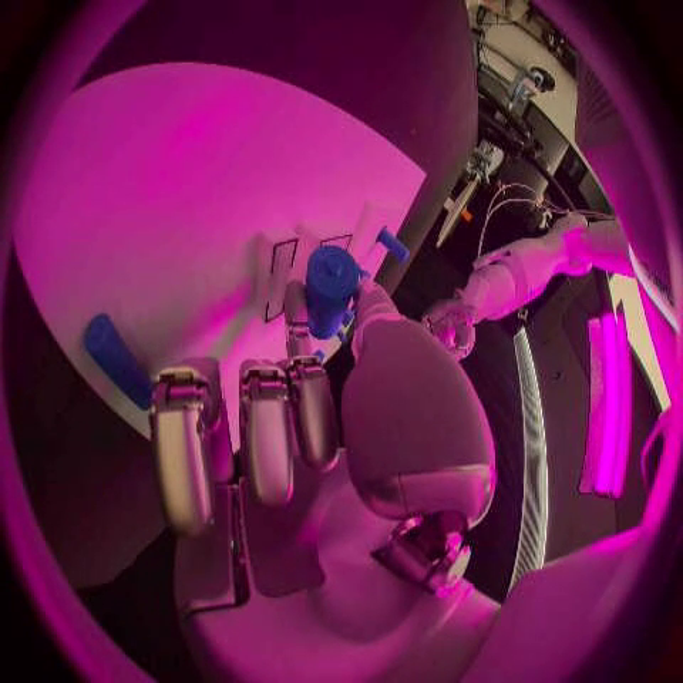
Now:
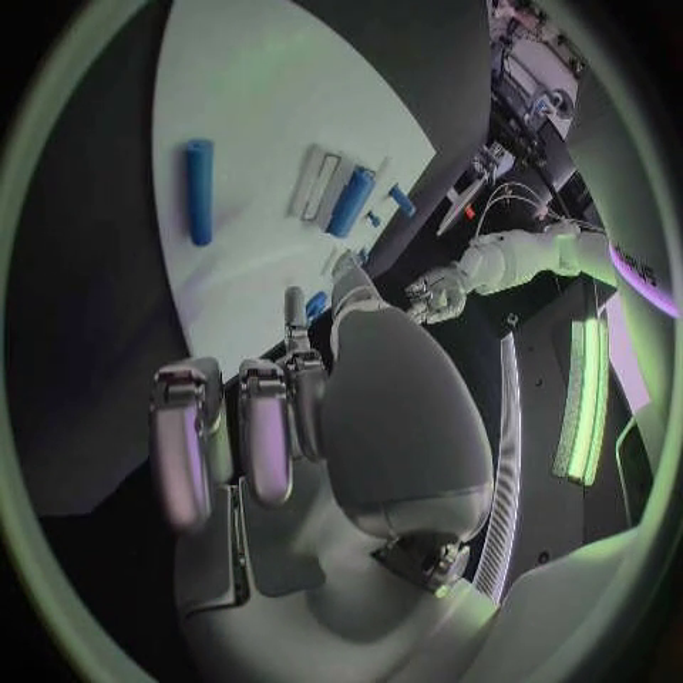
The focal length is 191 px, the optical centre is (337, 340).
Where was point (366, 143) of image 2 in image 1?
[334, 199]
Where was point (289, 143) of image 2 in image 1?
[221, 249]
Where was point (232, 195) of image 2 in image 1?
[171, 334]
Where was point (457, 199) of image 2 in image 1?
[453, 206]
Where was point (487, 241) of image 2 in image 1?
[492, 260]
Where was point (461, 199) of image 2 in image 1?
[457, 205]
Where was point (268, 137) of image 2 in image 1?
[188, 258]
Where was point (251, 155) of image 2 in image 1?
[175, 288]
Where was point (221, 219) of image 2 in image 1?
[168, 359]
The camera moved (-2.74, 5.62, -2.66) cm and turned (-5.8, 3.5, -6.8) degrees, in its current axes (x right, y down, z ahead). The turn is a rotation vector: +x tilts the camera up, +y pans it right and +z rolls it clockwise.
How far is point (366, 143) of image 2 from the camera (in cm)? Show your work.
Match in image 1: (334, 199)
Lens distortion: too large to triangulate
Depth by eye ≈ 15.1 cm
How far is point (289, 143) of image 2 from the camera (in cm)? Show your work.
Match in image 1: (221, 249)
Lens distortion: too large to triangulate
Depth by eye ≈ 10.4 cm
